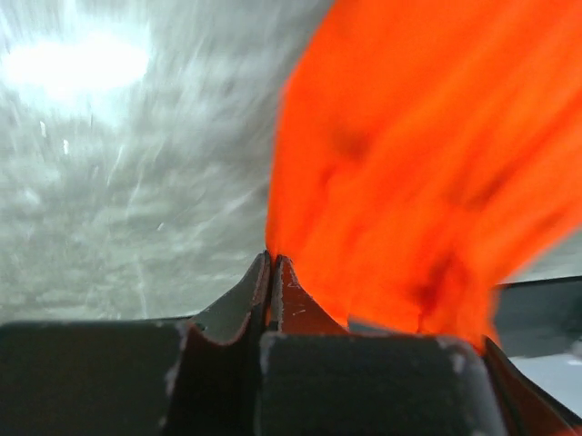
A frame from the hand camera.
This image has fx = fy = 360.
Question: Estimate how far from the lens pixel <77, 286> is.
(A) 8.4 inches
(B) 5.3 inches
(C) 13.1 inches
Answer: A

Question: How far into the scene is pixel <21, 150>, counting from the camera?
(A) 8.9 inches
(B) 6.2 inches
Answer: B

Question: which one closer to camera, pixel <460, 291> or pixel <516, 143>?
(A) pixel <516, 143>
(B) pixel <460, 291>
Answer: A

Question: Please tell me the depth of pixel <209, 202> as seen from the camera.
(A) 15.9 inches
(B) 33.3 inches
(C) 7.6 inches
Answer: C

Question: Depth to pixel <100, 356>, please.
(A) 0.5 inches
(B) 2.0 inches
(C) 1.3 inches
(D) 0.8 inches
Answer: C

Question: So how far away from us is pixel <324, 140> in this picture?
(A) 7.1 inches
(B) 3.8 inches
Answer: A

Question: Please determine how far apart pixel <516, 143> and pixel <209, 202> are.
(A) 7.0 inches
(B) 13.4 inches
(C) 3.7 inches
(D) 25.5 inches
Answer: A

Question: Distance from pixel <100, 356> to pixel <460, 291>?
(A) 49.4 inches
(B) 11.1 inches
(C) 5.2 inches
(D) 23.4 inches
Answer: B

